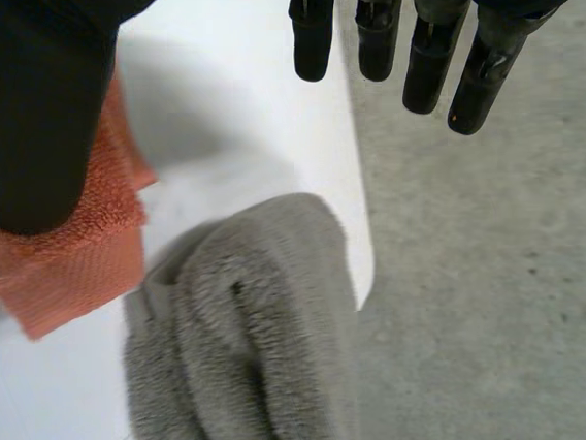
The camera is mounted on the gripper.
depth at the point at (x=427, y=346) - 61.7 centimeters.
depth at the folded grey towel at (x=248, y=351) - 16.5 centimeters.
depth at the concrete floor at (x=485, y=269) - 54.7 centimeters.
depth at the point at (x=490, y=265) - 54.3 centimeters.
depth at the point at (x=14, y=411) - 14.3 centimeters.
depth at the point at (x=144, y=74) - 21.2 centimeters.
